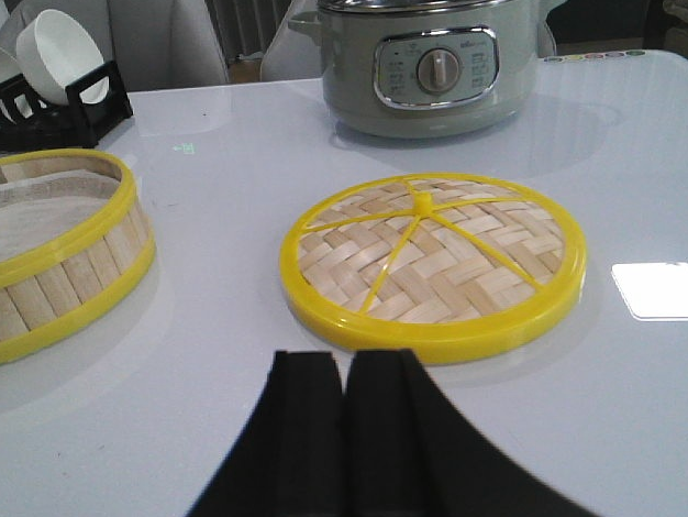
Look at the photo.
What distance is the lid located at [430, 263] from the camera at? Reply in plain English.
From the lens, the lid located at [430, 263] is about 14.1 inches away.
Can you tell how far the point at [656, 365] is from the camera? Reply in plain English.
The point at [656, 365] sits 12.3 inches from the camera.
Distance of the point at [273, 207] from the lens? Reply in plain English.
The point at [273, 207] sits 20.2 inches from the camera.
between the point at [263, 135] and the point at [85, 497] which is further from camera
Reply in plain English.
In terms of distance to the camera, between the point at [263, 135] and the point at [85, 497] the larger belongs to the point at [263, 135].
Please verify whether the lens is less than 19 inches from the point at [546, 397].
Yes
